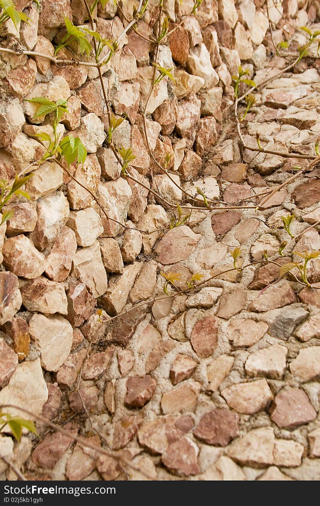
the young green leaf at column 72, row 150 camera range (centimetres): 106
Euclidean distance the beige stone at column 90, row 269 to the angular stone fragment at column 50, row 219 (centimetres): 17
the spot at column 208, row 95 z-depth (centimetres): 159
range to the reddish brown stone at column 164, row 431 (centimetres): 100
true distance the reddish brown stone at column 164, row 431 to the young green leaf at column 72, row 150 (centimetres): 56
